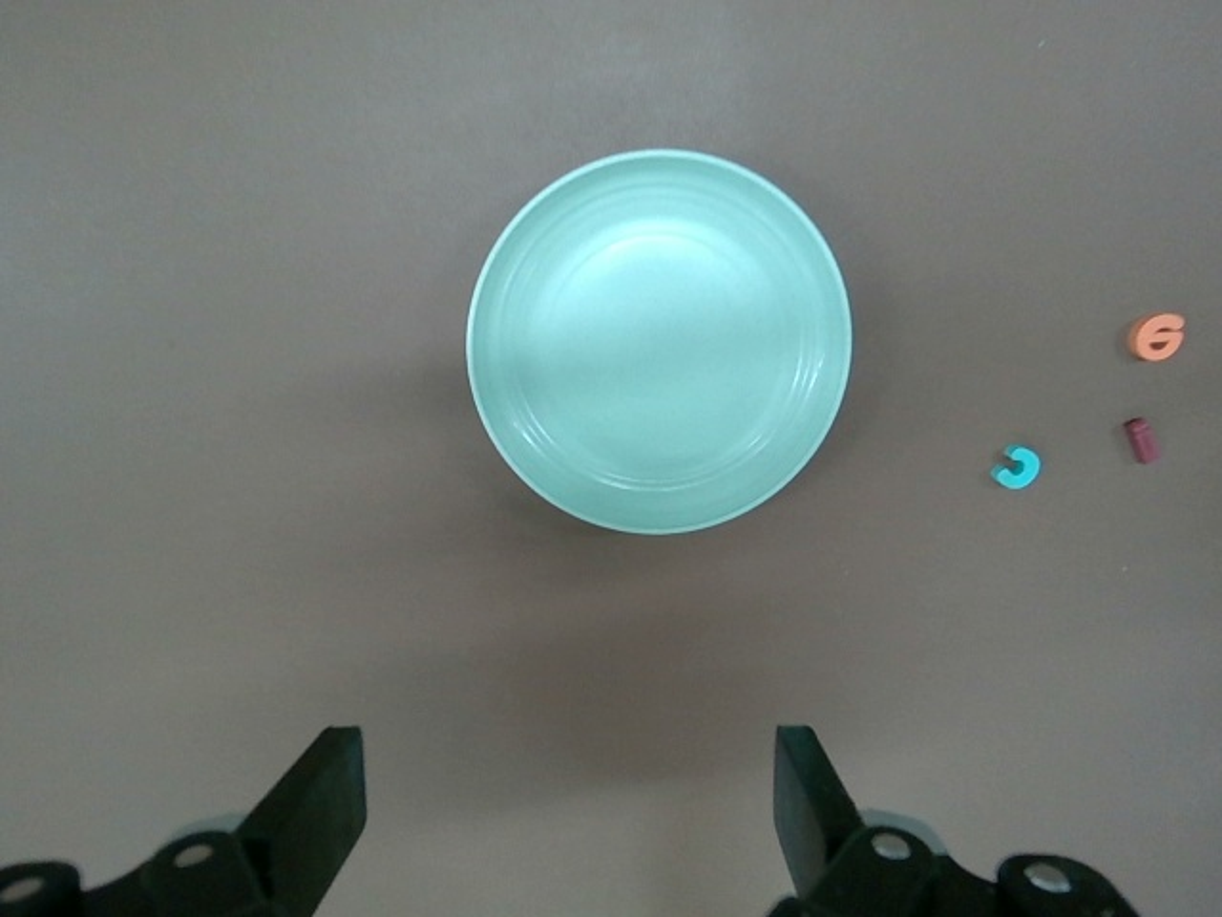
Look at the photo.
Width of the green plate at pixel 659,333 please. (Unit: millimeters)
196
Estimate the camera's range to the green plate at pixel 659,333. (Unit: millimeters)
397
